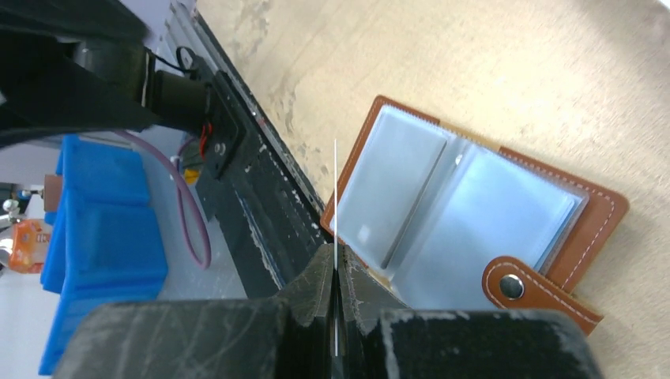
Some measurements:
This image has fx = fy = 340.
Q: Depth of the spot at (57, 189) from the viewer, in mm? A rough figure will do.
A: The camera is 573 millimetres from the spot at (57, 189).
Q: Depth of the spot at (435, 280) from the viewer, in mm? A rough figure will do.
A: The camera is 179 millimetres from the spot at (435, 280).
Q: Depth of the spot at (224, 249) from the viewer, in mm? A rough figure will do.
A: The camera is 358 millimetres from the spot at (224, 249).
